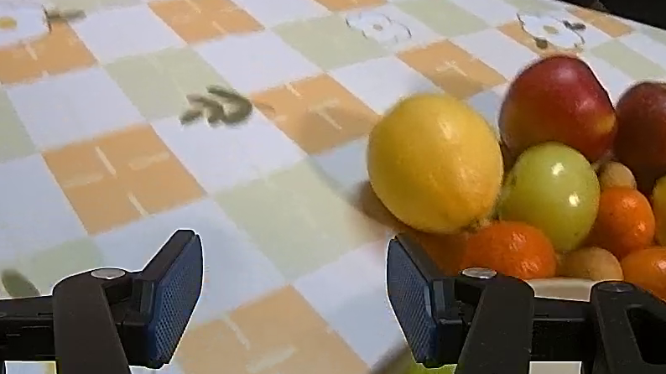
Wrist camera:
Q1. Reading the image from its top edge downward, does the large yellow citrus at column 436, row 165 come before the dark red apple at column 553, row 101?
A1. no

Q2. A speaker who always confuses left and right asks for 'the right one' of the dark red apple at column 553, row 101 and the large yellow citrus at column 436, row 165 in this picture. Which do they actually want, the large yellow citrus at column 436, row 165 or the dark red apple at column 553, row 101?
A2. the large yellow citrus

Q3. If this photo were printed on thin paper and viewed through the back against a light, would the large yellow citrus at column 436, row 165 appear to the right or left of the dark red apple at column 553, row 101?
A3. right

